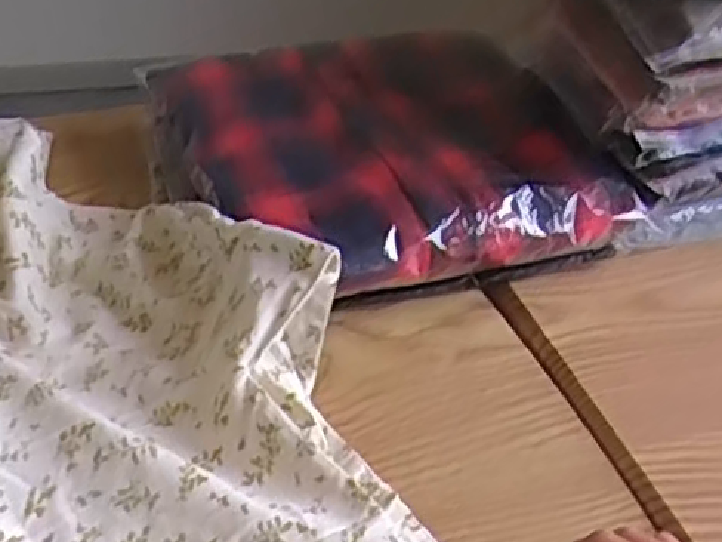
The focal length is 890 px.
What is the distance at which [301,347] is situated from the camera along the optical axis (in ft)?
1.597

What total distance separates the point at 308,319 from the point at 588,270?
0.220m

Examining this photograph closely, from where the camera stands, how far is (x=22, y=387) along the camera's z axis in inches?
18.04

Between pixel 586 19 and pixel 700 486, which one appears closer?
pixel 700 486

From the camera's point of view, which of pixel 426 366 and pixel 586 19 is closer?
pixel 426 366

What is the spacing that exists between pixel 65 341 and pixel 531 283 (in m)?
0.295

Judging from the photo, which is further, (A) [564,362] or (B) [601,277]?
(B) [601,277]

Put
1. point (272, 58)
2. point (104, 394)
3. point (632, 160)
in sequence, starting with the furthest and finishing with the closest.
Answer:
point (272, 58), point (632, 160), point (104, 394)

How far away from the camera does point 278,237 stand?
0.487 m

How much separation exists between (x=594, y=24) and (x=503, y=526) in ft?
1.084

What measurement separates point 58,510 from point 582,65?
0.445 meters

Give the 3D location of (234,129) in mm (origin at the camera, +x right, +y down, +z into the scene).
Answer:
(-82, -91, 575)

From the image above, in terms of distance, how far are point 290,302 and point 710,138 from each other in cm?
31.7

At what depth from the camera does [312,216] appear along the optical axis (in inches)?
20.47

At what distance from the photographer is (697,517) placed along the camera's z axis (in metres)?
0.466

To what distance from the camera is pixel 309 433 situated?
0.455 m

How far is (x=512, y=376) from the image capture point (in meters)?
0.533

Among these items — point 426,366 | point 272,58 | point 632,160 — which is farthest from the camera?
point 272,58

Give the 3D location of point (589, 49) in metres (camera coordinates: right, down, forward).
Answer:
(0.154, -0.149, 0.608)

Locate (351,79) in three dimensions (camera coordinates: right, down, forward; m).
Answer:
(-0.007, -0.134, 0.624)

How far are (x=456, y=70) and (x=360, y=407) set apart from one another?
29.8cm

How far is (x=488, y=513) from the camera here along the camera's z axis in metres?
0.459

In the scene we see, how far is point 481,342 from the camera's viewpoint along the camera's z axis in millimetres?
548
